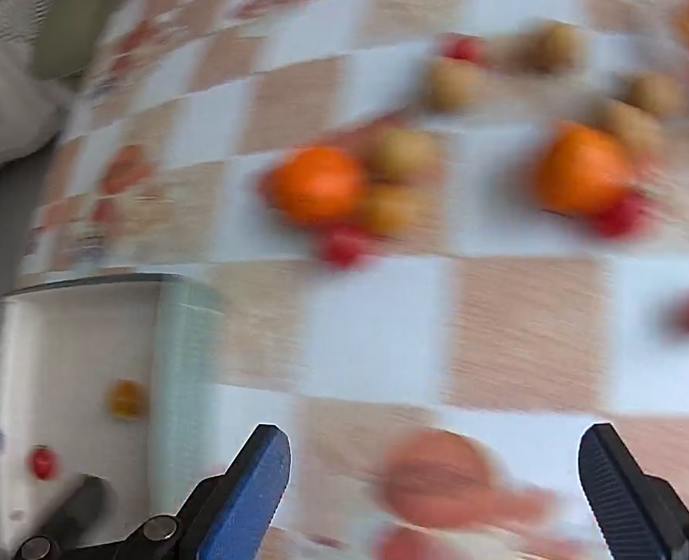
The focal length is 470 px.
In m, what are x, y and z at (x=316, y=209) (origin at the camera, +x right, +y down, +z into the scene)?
(-0.013, -0.031, 0.203)

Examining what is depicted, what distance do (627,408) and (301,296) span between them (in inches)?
5.92

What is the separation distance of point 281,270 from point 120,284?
9.5cm

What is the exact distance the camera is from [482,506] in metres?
0.162

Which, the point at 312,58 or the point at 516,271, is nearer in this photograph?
the point at 516,271

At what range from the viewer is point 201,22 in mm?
341

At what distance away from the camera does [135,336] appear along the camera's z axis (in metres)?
0.263

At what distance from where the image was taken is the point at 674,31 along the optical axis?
158 mm

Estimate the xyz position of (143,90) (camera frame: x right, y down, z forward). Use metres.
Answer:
(-0.172, -0.155, 0.345)

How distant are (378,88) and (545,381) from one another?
0.170m

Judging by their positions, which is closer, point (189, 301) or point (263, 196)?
point (189, 301)

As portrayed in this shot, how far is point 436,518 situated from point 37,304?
12.83 inches

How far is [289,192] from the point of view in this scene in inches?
8.09

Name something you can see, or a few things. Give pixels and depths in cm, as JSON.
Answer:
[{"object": "checkered table", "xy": [521, 324], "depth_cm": 17.6}, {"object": "small red fruit", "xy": [43, 462], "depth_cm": 25.6}, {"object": "tray", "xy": [76, 324], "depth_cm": 29.5}]

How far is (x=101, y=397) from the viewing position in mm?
264

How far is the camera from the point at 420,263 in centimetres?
20.1

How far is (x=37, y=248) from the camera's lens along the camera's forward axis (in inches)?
14.09

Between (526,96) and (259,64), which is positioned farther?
(259,64)
